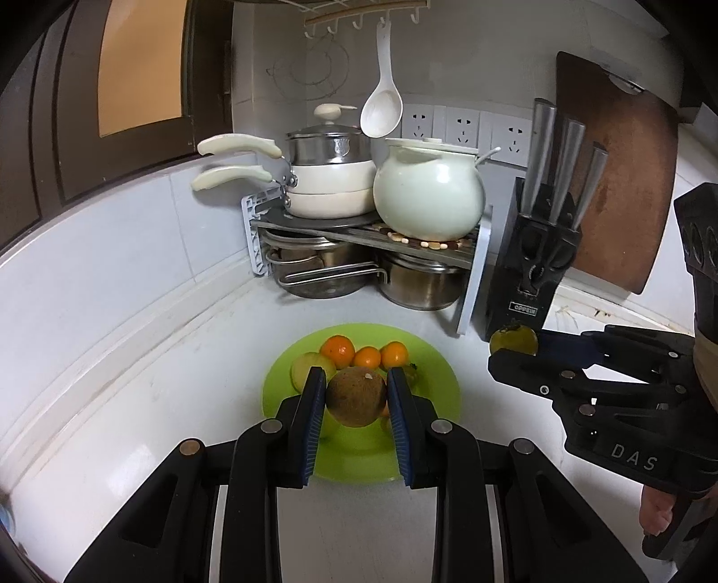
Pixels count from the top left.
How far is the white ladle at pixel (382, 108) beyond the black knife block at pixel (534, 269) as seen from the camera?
53 millimeters
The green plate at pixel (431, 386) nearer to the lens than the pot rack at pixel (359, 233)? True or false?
True
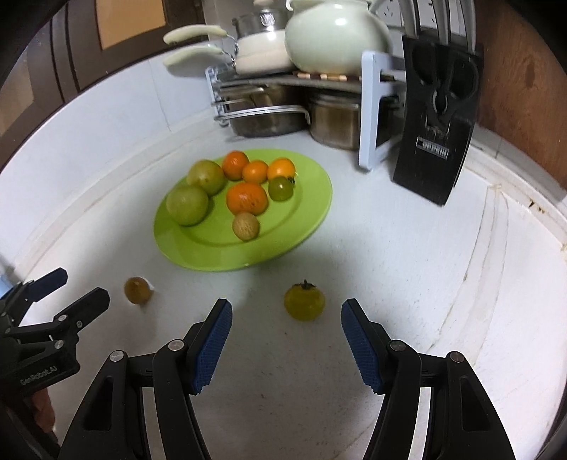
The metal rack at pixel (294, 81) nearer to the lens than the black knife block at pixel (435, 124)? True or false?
False
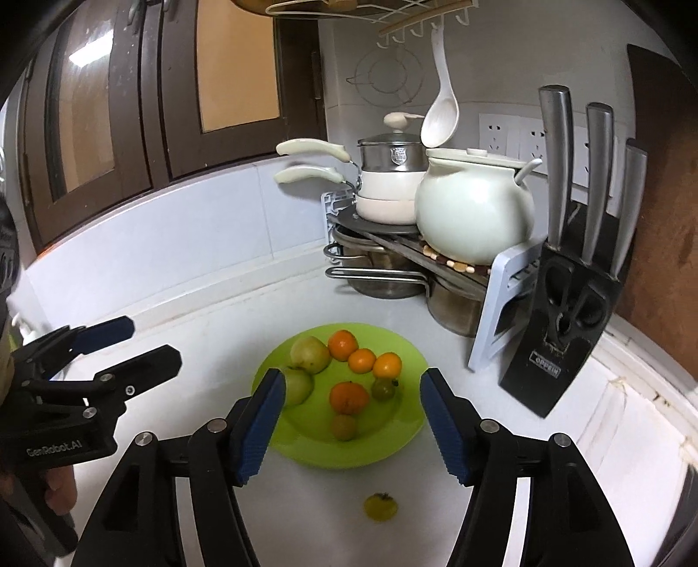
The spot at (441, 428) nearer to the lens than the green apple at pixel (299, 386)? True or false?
True
